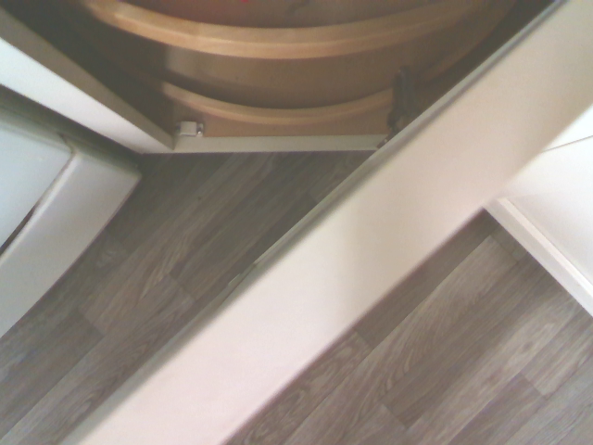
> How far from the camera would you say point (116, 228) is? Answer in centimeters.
Estimated at 88.9 cm.
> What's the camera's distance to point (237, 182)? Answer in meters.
0.894 m from the camera.
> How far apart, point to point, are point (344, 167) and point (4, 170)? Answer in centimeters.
About 52.2 cm, straight-line.
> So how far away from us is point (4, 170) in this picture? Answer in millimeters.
496 mm from the camera.
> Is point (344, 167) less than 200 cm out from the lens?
Yes.
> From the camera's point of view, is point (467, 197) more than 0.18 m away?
No.
